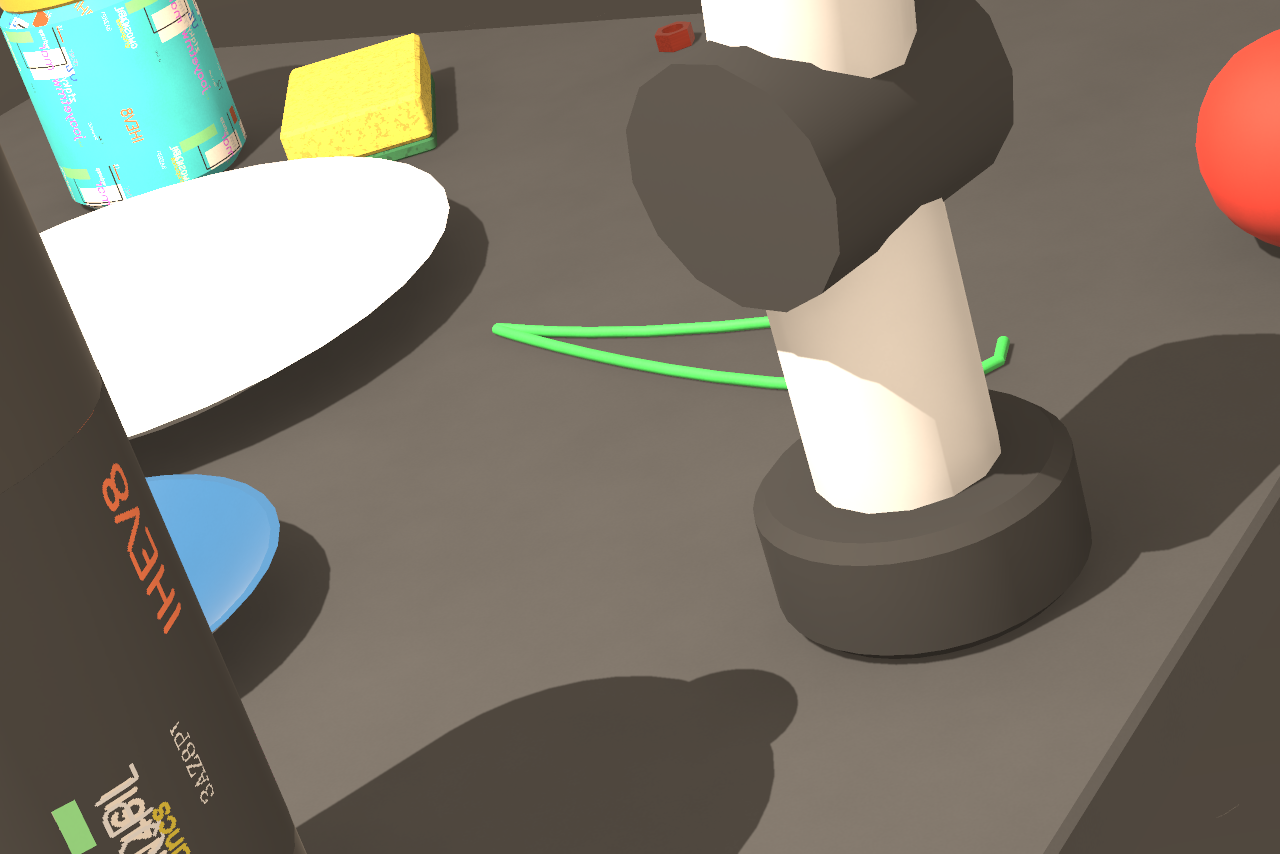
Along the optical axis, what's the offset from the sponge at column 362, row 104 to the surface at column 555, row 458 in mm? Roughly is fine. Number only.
-299
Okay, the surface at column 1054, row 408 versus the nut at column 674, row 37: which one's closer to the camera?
surface at column 1054, row 408
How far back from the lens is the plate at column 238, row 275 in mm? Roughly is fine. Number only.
939
